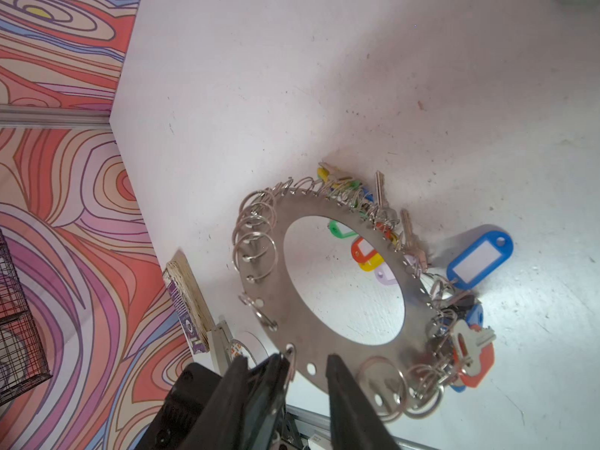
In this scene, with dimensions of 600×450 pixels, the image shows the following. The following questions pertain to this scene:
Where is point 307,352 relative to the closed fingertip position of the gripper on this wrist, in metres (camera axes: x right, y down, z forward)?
(0.008, 0.011, 0.036)

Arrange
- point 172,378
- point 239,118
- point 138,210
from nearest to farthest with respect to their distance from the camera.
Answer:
point 239,118 < point 172,378 < point 138,210

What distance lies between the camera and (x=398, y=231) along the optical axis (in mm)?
238

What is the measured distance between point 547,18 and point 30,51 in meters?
0.764

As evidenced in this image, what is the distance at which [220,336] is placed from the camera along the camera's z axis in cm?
48.6

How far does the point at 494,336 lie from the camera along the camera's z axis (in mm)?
198

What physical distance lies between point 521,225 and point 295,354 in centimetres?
17.9

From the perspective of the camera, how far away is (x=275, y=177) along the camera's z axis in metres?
0.325

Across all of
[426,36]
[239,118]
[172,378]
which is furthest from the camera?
[172,378]

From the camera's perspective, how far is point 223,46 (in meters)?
0.335

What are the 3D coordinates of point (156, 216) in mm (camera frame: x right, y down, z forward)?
(-364, -19, 615)

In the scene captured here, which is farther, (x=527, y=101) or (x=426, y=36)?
(x=426, y=36)

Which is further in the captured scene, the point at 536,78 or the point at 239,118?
the point at 239,118

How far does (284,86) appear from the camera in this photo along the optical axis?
0.285 m

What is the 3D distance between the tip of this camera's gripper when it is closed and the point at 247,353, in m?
0.402

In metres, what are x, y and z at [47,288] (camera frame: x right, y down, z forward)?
(-0.560, 0.132, 0.526)

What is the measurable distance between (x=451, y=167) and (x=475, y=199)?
28 mm

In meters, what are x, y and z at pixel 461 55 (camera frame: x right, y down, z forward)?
(0.114, -0.112, 0.185)

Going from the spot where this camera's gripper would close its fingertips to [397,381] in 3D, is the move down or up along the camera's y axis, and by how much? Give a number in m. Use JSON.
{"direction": "down", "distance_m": 0.027}

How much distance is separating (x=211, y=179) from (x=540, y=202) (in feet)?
1.310

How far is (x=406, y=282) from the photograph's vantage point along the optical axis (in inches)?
7.64

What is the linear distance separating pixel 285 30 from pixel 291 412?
1.658 feet

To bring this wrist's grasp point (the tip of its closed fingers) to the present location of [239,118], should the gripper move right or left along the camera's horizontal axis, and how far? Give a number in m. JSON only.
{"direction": "left", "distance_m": 0.080}

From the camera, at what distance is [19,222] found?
0.523 meters

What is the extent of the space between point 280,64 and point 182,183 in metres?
0.310

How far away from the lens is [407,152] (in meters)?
0.221

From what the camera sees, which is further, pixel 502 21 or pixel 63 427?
pixel 63 427
